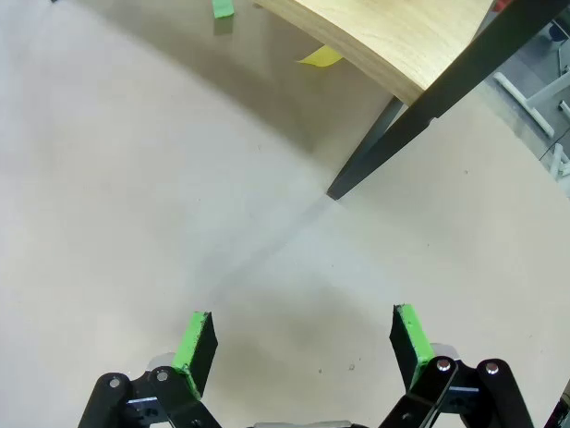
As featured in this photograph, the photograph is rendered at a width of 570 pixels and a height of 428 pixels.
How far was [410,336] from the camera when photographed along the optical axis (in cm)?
10.8

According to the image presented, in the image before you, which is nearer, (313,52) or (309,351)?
(309,351)

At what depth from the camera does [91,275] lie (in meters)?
0.235

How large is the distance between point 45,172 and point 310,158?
0.779 ft

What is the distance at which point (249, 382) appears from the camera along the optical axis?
23.6 centimetres

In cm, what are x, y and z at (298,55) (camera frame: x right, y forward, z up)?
(1.3, 28.9, 14.9)

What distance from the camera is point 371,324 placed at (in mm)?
255

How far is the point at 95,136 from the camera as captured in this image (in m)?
0.254

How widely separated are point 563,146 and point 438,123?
5.614 ft

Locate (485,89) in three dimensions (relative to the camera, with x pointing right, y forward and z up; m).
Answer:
(0.960, 1.320, 0.606)

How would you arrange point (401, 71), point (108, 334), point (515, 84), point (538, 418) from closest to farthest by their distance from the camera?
point (401, 71) < point (108, 334) < point (538, 418) < point (515, 84)

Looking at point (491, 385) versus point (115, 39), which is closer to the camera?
point (491, 385)

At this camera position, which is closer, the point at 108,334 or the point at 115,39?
the point at 108,334

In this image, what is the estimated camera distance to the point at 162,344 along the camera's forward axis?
0.233 metres

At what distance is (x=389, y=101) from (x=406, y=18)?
0.185 meters

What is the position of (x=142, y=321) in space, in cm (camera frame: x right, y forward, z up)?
(-11.1, 23.5, -8.3)

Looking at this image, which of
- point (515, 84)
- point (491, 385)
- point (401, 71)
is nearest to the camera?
point (491, 385)

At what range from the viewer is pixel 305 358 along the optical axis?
245mm

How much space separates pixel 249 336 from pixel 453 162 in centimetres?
24.2

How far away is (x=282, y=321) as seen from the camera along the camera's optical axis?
24.8 centimetres

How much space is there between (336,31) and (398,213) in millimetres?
191

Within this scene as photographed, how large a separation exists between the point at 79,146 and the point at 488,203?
0.387 metres

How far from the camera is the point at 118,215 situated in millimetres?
246
